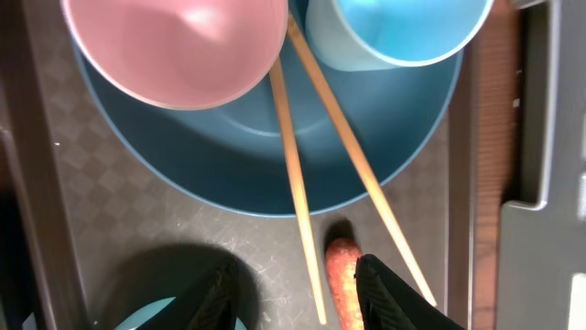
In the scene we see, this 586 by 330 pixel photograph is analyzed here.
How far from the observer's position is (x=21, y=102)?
172mm

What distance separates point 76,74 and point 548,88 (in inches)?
12.19

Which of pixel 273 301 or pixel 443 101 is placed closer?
pixel 443 101

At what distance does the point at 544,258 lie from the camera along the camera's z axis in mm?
218

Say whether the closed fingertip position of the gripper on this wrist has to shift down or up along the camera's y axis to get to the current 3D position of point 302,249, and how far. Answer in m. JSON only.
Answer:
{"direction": "down", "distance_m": 0.029}

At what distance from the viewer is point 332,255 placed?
20.7cm

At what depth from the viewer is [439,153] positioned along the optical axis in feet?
0.75

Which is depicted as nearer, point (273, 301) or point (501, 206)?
point (273, 301)

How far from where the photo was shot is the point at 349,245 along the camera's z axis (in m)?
0.21

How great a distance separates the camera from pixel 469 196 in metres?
0.24

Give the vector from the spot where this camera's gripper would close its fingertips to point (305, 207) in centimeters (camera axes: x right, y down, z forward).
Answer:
(0.6, -1.1, 6.3)

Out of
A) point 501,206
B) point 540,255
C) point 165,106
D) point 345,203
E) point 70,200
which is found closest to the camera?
point 165,106

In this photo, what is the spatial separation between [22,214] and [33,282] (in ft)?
0.14

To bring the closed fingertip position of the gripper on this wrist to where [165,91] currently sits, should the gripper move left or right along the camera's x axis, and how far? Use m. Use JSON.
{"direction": "left", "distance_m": 0.047}

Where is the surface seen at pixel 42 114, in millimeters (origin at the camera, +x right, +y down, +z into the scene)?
(-153, -31, 178)

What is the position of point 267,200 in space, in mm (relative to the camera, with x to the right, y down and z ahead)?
(-16, 20, 169)

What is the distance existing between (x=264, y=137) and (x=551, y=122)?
199 millimetres

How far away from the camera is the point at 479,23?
0.13 meters

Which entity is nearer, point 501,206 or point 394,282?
point 394,282

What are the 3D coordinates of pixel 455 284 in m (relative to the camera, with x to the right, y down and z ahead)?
(0.135, 0.101, 0.249)

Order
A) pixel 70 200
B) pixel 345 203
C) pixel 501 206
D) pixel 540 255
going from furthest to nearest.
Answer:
pixel 501 206 → pixel 540 255 → pixel 70 200 → pixel 345 203

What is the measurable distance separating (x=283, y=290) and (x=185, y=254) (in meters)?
0.08

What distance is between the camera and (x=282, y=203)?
169mm

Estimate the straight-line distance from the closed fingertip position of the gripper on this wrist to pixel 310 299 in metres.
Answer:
0.15

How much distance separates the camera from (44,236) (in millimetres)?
181

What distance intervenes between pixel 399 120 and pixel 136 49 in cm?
14.7

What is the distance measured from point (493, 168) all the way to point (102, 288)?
1.006ft
